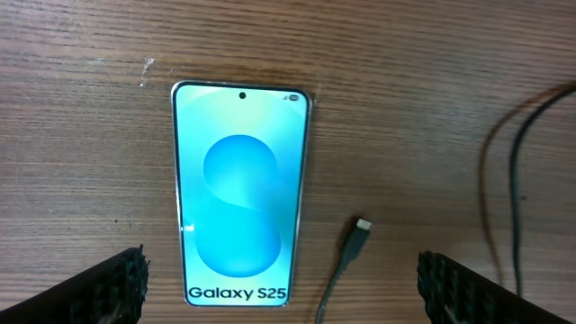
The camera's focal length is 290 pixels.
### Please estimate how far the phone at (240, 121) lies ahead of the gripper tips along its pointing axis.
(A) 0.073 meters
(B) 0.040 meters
(A)

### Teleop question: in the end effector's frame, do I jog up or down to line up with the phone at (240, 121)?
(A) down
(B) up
(B)

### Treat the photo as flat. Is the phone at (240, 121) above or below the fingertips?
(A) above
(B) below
(A)

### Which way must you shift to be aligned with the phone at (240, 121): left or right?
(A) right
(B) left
(B)

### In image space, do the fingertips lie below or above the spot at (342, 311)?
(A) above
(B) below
(A)

